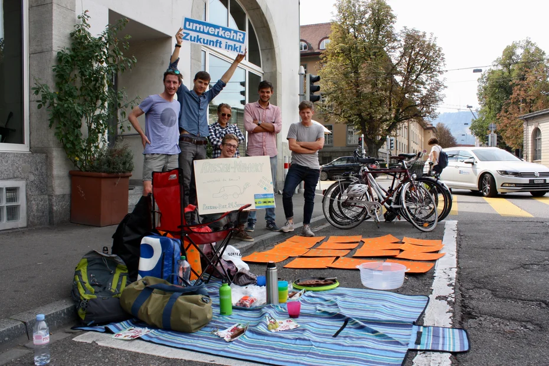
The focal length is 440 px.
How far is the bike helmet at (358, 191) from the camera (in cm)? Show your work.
Endpoints: (346, 190), (367, 190)
Real span ≈ 34.6 cm
Span in the image = 367 - 346 = 21 px
Depth = focal length · real span / span in the image = 440 · 34.6 / 21 = 725.0 cm
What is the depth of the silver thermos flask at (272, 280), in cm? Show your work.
Endpoints: (271, 261), (272, 304)
Real span ≈ 33.4 cm
Span in the image = √((272 - 271)² + (304 - 261)²) = 43 px
Depth = focal length · real span / span in the image = 440 · 33.4 / 43 = 341.8 cm
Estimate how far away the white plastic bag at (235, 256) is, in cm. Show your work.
Endpoints: (223, 251), (249, 269)
Real span ≈ 31.9 cm
Span in the image = √((249 - 223)² + (269 - 251)²) = 32 px
Depth = focal length · real span / span in the image = 440 · 31.9 / 32 = 438.6 cm
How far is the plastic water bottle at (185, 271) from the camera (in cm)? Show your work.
Endpoints: (184, 255), (184, 282)
Real span ≈ 22.8 cm
Span in the image = 282 - 255 = 27 px
Depth = focal length · real span / span in the image = 440 · 22.8 / 27 = 371.6 cm
